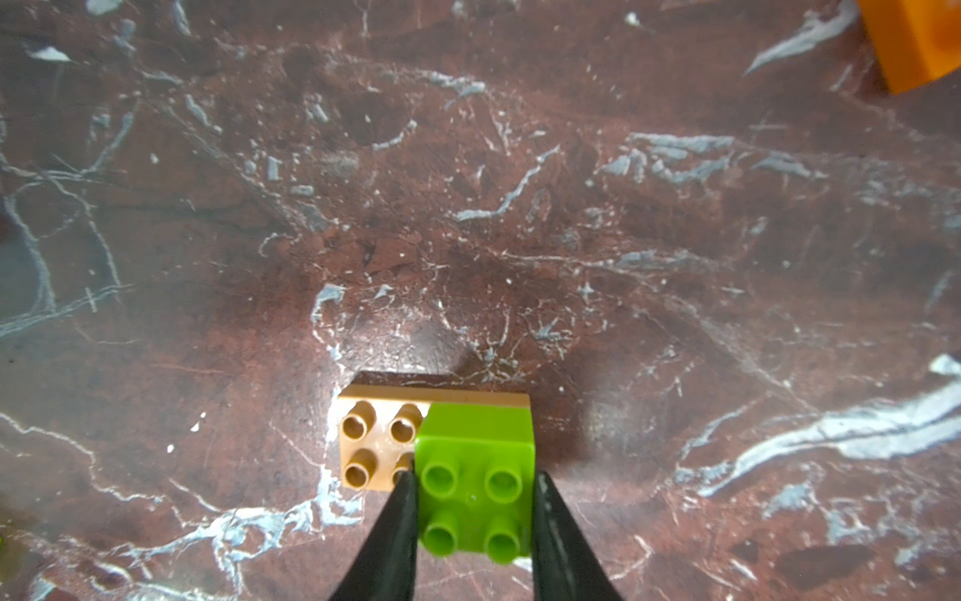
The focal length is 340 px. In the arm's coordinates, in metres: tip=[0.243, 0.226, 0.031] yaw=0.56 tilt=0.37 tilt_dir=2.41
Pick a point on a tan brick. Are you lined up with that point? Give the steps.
Tan brick: pixel (375, 441)
Where the gripper would land: (474, 487)
Error right in the image ~ -0.033 m
Error up in the image ~ 0.005 m
Image right, in the arm's axes = (cos(yaw), sin(yaw)) = (cos(0.56), sin(0.56)) = (0.847, 0.531)
Image up, in the arm's axes = (-sin(yaw), cos(yaw)) = (-0.531, 0.847)
Move = error right * image right + error up * image up = -0.033 * (0.847, 0.531) + 0.005 * (-0.531, 0.847) = (-0.031, -0.013) m
Goal = tip + move = (0.243, 0.226) + (-0.031, -0.013) = (0.212, 0.213) m
Distance to move = sqrt((-0.031)**2 + (-0.013)**2) = 0.034 m
Lined up (within 0.02 m)? 0.034 >= 0.02, so no
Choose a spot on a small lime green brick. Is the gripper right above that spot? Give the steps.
Small lime green brick: pixel (475, 441)
Where the gripper would land: (474, 487)
Error right in the image ~ 0.001 m
Error up in the image ~ 0.016 m
Image right, in the arm's axes = (cos(yaw), sin(yaw)) = (cos(0.56), sin(0.56)) = (0.847, 0.531)
Image up, in the arm's axes = (-sin(yaw), cos(yaw)) = (-0.531, 0.847)
Move = error right * image right + error up * image up = 0.001 * (0.847, 0.531) + 0.016 * (-0.531, 0.847) = (-0.008, 0.014) m
Goal = tip + move = (0.243, 0.226) + (-0.008, 0.014) = (0.235, 0.240) m
Distance to move = sqrt((-0.008)**2 + 0.014**2) = 0.016 m
Lined up (within 0.02 m)? 0.016 < 0.02, so yes
